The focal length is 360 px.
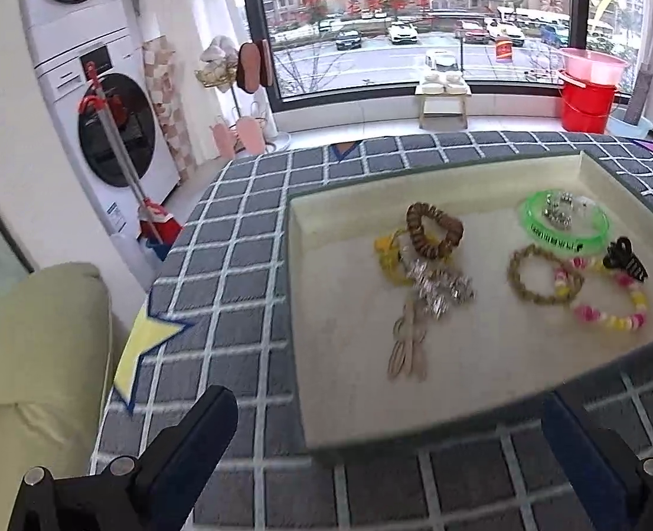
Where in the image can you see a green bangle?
(536, 231)

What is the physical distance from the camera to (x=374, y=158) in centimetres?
38.7

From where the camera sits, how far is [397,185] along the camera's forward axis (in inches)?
11.52

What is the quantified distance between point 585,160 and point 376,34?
5.827 feet

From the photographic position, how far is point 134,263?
112.3cm

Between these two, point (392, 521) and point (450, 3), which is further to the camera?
point (450, 3)

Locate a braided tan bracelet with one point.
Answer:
[543,276]

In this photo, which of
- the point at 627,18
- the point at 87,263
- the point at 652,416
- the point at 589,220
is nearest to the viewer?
the point at 652,416

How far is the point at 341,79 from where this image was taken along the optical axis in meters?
1.84

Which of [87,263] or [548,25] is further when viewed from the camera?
[548,25]

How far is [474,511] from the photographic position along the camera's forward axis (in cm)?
12.9

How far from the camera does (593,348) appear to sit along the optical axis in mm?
168

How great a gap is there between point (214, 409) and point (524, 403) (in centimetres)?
13.0

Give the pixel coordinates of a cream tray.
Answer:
[502, 400]

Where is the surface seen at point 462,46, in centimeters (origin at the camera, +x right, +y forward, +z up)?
(67.7, 161.0, 120.0)

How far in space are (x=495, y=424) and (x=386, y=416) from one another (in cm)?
5.6

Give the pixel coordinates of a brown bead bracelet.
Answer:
[434,231]

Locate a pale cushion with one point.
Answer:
[30, 346]

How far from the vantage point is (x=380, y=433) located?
0.14 metres

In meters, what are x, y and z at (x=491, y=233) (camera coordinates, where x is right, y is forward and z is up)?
(0.125, 0.258, 0.026)

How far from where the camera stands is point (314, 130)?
77.35 inches

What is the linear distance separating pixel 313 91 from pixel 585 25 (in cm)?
160.4
